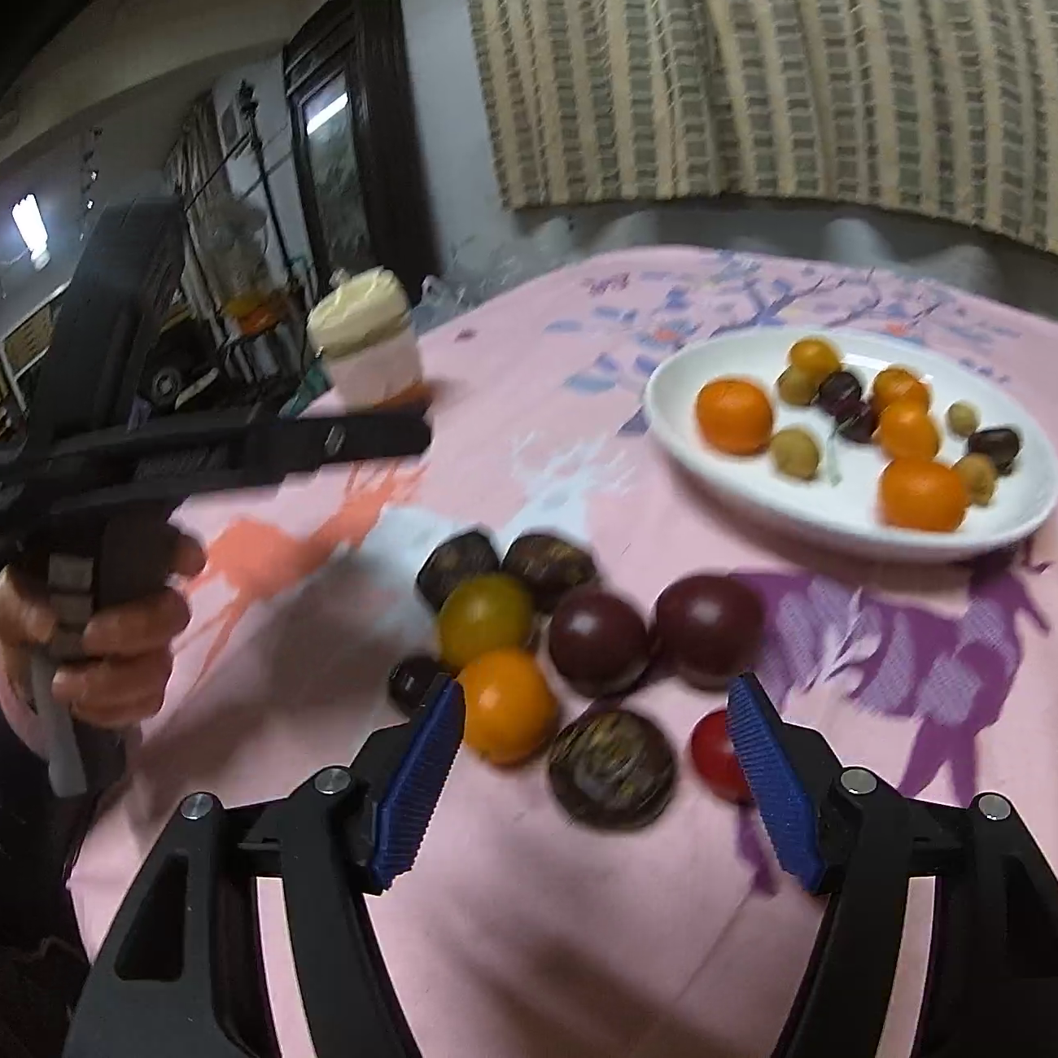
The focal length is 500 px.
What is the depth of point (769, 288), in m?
0.491
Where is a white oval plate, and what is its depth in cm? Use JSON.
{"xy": [677, 455], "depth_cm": 22.7}
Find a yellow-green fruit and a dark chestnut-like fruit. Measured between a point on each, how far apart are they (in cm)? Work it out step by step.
Yellow-green fruit: pixel (486, 619), depth ≈ 17.8 cm
Dark chestnut-like fruit: pixel (612, 770), depth ≈ 14.0 cm
Offset across the image ≈ 6.1 cm
Depth offset = 17.8 - 14.0 = 3.8 cm
Distance = sqrt(offset across the image^2 + depth offset^2) = sqrt(6.1^2 + 3.8^2) = 7.2 cm
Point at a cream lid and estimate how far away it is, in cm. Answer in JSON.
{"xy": [368, 341], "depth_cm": 31.7}
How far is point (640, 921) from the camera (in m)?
0.120
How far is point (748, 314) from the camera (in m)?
0.439
